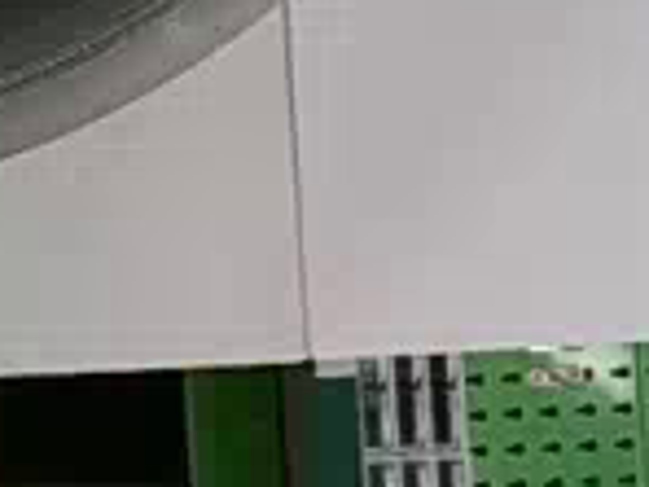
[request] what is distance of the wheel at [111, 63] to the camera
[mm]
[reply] 124 mm
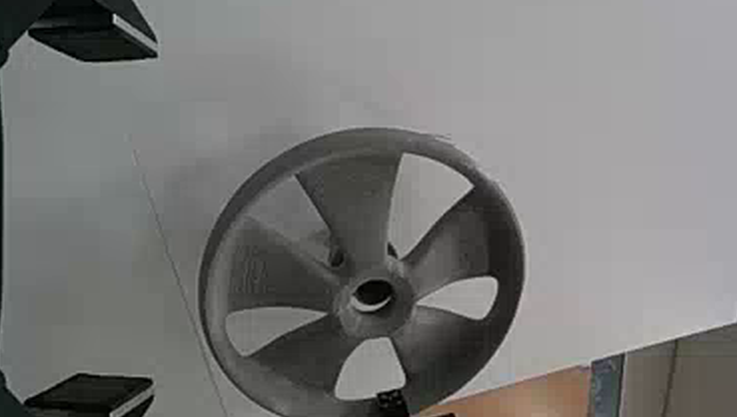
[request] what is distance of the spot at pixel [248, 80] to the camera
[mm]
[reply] 415 mm
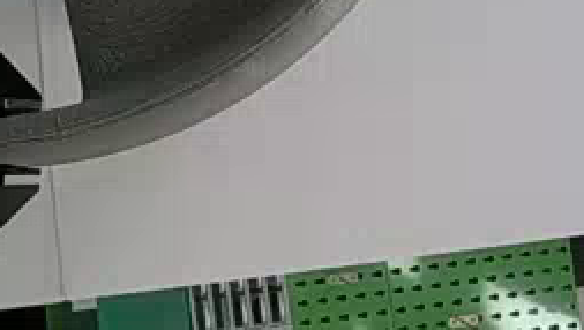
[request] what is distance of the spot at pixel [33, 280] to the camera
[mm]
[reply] 381 mm
